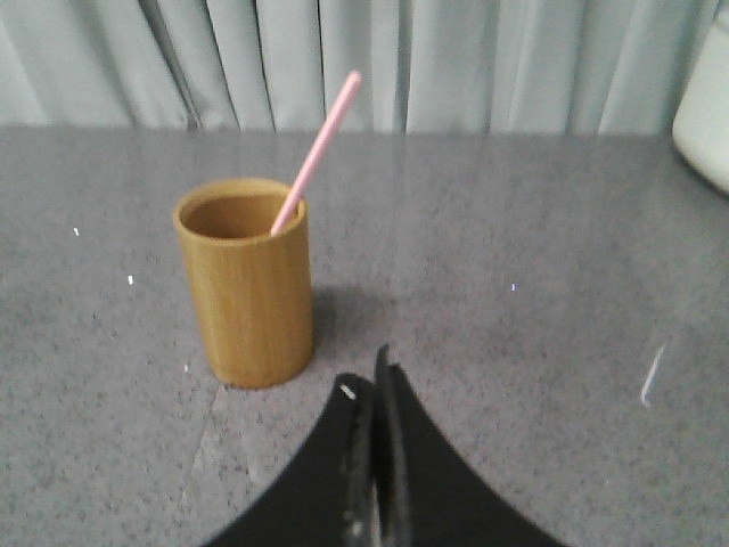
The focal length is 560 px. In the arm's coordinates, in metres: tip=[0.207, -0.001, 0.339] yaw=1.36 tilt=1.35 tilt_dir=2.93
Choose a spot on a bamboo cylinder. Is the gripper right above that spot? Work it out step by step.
Bamboo cylinder: pixel (245, 282)
Going straight down, the gripper lands: below the picture
Error right in the picture ≈ -0.077 m
Error up in the picture ≈ 0.196 m
Picture right, in the arm's axes = (cos(yaw), sin(yaw)) = (cos(1.36), sin(1.36)) = (0.209, 0.978)
Picture up, in the arm's axes = (-sin(yaw), cos(yaw)) = (-0.978, 0.209)
Move = error right × picture right + error up × picture up = -0.077 × (0.209, 0.978) + 0.196 × (-0.978, 0.209) = (-0.208, -0.034) m
Goal = tip + move = (0.207, -0.001) + (-0.208, -0.034) = (-0.001, -0.035) m
Length of the move = √((-0.208)² + (-0.034)²) = 0.211 m
Lined up (within 0.02 m)? 0.211 ≥ 0.02, so no
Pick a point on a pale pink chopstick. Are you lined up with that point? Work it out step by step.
Pale pink chopstick: pixel (316, 150)
Going straight down, the gripper lands: below the picture
Error right in the picture ≈ -0.032 m
Error up in the picture ≈ 0.245 m
Picture right, in the arm's axes = (cos(yaw), sin(yaw)) = (cos(1.36), sin(1.36)) = (0.209, 0.978)
Picture up, in the arm's axes = (-sin(yaw), cos(yaw)) = (-0.978, 0.209)
Move = error right × picture right + error up × picture up = -0.032 × (0.209, 0.978) + 0.245 × (-0.978, 0.209) = (-0.246, 0.020) m
Goal = tip + move = (0.207, -0.001) + (-0.246, 0.020) = (-0.039, 0.019) m
Length of the move = √((-0.246)² + 0.020²) = 0.247 m
Lined up (within 0.02 m)? 0.247 ≥ 0.02, so no
